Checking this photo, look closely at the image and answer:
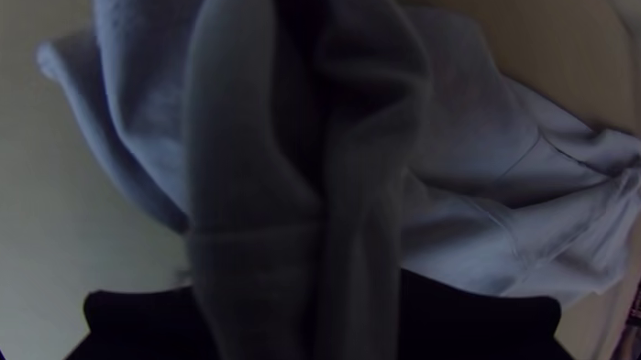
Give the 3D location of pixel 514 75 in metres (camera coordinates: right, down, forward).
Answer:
(0.130, -0.069, 0.174)

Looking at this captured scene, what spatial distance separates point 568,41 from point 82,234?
0.377m

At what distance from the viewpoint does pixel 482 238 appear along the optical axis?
5.38 inches

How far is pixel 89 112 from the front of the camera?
0.087 meters

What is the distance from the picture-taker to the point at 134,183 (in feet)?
0.320

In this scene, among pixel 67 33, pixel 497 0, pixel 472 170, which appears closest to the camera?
pixel 67 33

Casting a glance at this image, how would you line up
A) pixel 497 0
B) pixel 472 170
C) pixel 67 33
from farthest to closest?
pixel 497 0 → pixel 472 170 → pixel 67 33

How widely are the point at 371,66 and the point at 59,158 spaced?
12.4 cm

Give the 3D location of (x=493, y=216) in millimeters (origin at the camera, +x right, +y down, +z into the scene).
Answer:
(84, 18, 137)

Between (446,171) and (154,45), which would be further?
(446,171)

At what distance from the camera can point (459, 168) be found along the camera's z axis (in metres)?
0.130

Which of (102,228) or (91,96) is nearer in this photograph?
(91,96)

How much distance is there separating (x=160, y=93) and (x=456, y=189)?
0.405 ft

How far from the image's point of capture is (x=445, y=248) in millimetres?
134

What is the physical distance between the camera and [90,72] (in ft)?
0.280

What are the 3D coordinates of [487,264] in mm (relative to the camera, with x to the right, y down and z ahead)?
(85, 44, 143)

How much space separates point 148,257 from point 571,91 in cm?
32.9

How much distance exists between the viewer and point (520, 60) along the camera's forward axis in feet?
0.580

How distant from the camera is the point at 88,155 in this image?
3.87 inches

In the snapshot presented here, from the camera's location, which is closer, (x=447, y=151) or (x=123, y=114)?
(x=123, y=114)

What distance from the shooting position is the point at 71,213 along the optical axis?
3.95 inches

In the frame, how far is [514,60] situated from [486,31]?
32mm
